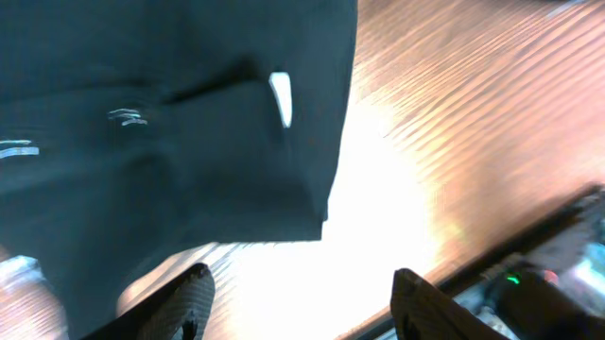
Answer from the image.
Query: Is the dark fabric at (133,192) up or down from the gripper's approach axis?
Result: Down
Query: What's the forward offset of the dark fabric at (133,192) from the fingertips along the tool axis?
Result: Roughly 10.9 centimetres
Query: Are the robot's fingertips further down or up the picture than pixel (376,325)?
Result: Up
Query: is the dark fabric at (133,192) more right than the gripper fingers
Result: No
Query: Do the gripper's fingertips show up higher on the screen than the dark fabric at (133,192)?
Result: No
